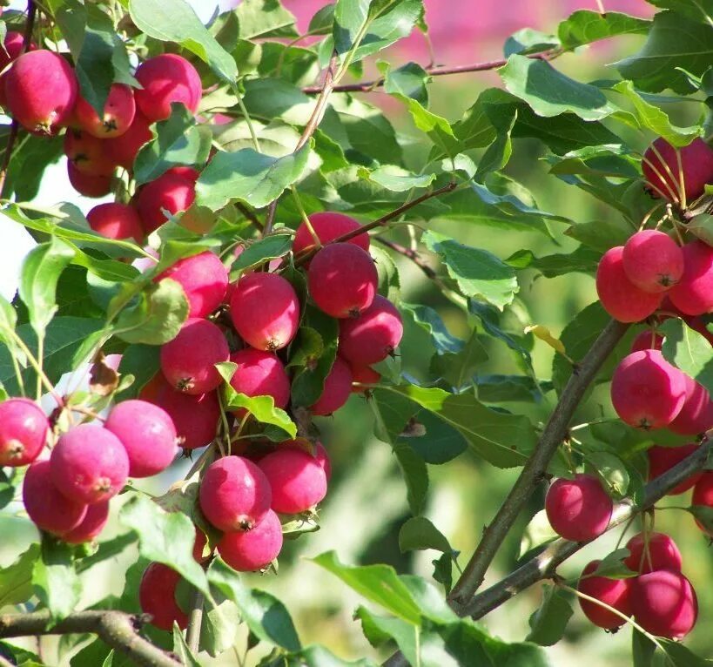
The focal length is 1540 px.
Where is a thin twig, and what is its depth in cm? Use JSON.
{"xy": [431, 73], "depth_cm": 70.6}
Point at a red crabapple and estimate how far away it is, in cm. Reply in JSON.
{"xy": [41, 90], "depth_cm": 55.6}
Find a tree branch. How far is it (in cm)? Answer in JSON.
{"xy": [535, 463], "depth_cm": 55.3}
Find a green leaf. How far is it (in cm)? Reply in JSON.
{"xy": [553, 90], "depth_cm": 55.5}
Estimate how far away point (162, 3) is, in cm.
54.3
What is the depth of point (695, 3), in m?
0.577
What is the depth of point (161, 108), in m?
0.583
